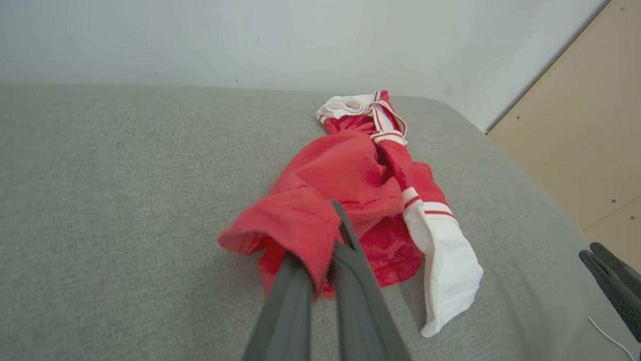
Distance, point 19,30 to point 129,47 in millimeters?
Approx. 137 mm
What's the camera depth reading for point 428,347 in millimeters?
Approx. 231 mm
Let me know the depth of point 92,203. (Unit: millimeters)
Approx. 201 mm
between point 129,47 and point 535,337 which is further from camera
Point 129,47
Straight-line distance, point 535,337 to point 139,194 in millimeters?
Approx. 403 mm
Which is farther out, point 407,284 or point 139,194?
Point 407,284
